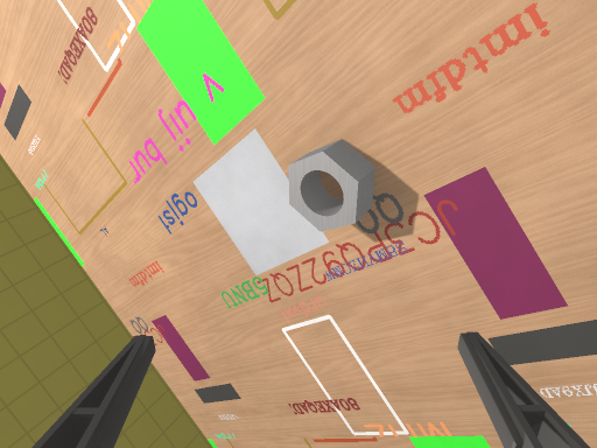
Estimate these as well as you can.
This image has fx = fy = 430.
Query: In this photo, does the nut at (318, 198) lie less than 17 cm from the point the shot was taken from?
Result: no
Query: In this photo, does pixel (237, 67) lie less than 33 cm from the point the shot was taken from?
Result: yes
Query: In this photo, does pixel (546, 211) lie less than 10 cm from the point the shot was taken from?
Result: no
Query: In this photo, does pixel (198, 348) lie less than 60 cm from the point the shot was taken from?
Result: yes
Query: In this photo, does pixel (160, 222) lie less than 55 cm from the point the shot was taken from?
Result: yes
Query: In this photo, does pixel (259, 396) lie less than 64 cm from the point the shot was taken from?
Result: yes
